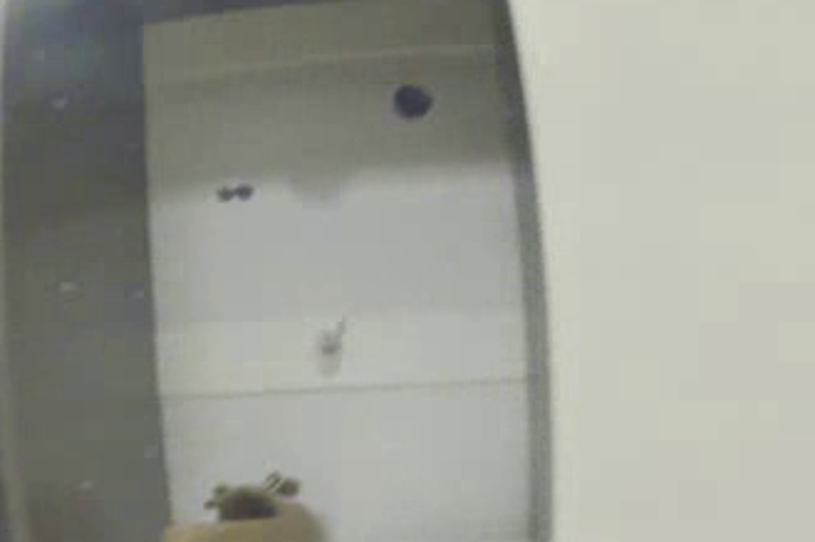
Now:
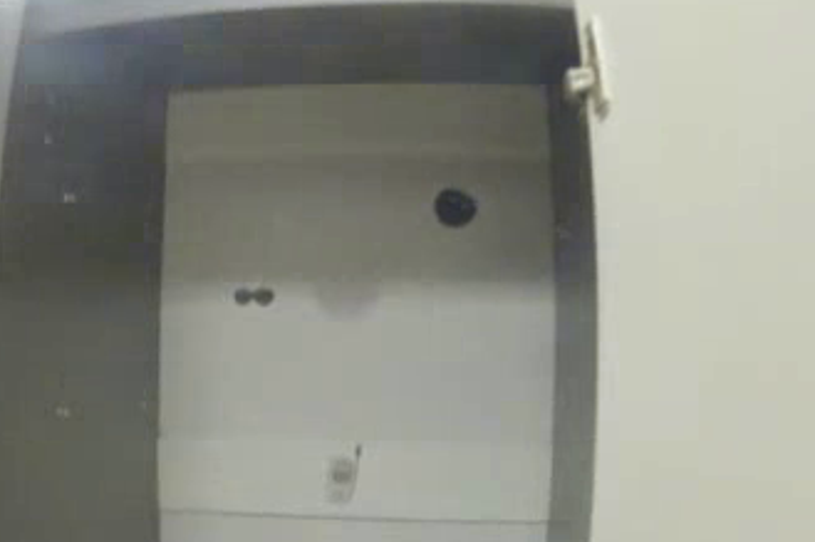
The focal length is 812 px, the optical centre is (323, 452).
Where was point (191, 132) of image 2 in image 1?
[165, 56]
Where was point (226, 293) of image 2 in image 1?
[209, 193]
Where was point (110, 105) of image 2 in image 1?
[90, 28]
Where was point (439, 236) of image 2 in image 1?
[400, 128]
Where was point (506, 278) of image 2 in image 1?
[465, 159]
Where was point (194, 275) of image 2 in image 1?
[178, 180]
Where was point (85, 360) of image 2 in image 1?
[84, 249]
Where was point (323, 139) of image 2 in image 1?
[286, 53]
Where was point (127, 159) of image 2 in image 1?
[109, 77]
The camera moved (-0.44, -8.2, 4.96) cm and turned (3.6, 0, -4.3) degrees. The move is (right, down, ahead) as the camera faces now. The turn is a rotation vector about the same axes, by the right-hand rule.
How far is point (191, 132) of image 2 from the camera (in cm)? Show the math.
In image 1: (165, 56)
Lens distortion: too large to triangulate
Depth ≈ 71.0 cm
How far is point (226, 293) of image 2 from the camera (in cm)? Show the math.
In image 1: (209, 193)
Lens distortion: too large to triangulate
Depth ≈ 72.7 cm
